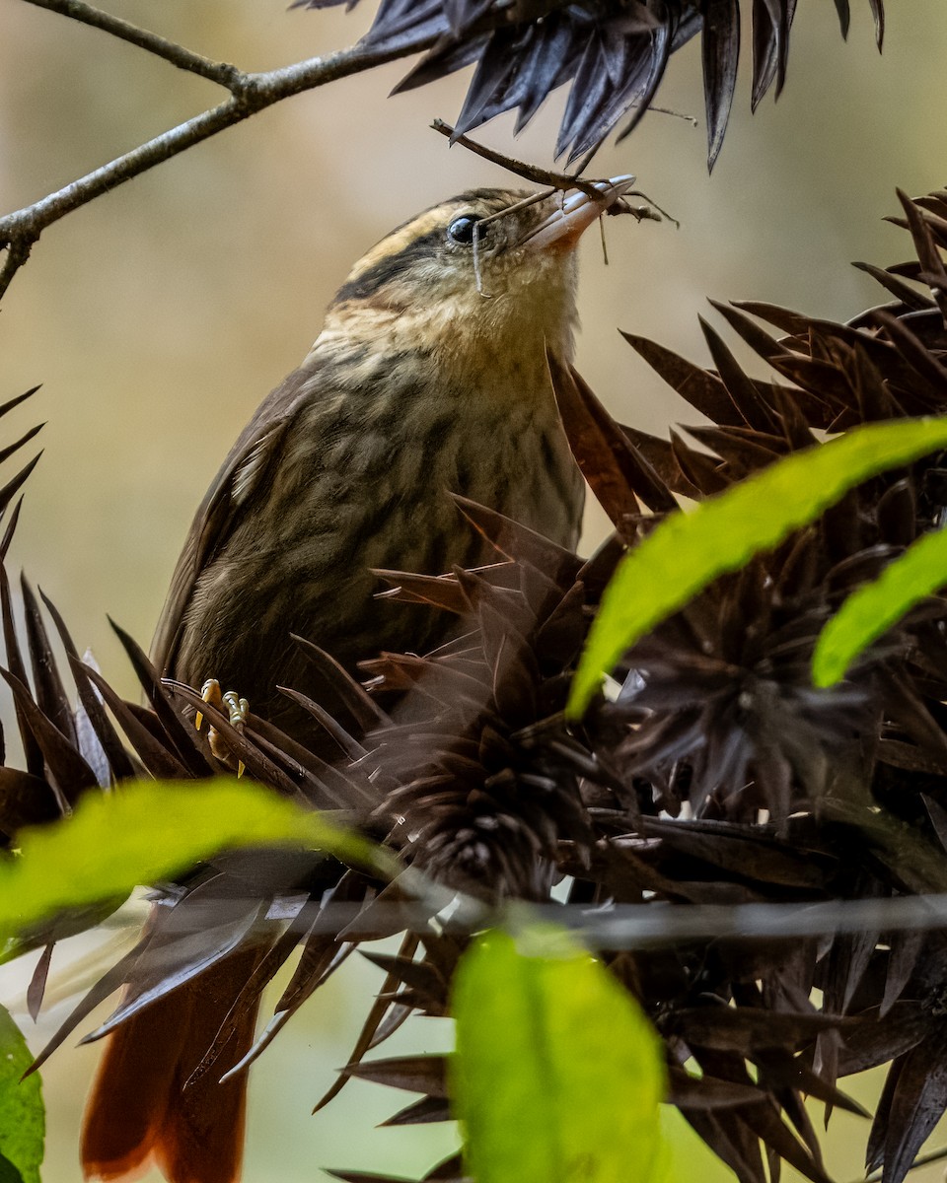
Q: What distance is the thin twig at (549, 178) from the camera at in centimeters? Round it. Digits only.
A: 29
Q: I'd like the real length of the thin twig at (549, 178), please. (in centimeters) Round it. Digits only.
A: 4
